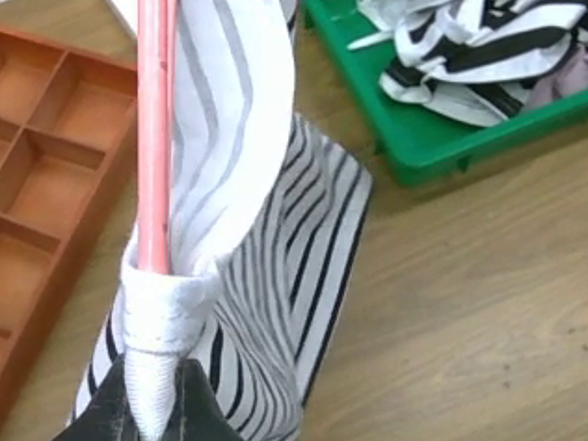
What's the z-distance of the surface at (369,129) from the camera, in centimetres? 66.8 cm
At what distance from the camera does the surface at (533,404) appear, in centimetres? 56.2 cm
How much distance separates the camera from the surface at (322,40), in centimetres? 65.6 cm
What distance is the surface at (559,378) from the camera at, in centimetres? 57.1 cm
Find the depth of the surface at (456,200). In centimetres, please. 63.7 cm
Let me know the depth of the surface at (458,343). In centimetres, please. 58.2 cm
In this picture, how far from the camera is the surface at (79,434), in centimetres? 9.4 cm
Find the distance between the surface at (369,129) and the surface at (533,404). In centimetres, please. 26.7 cm
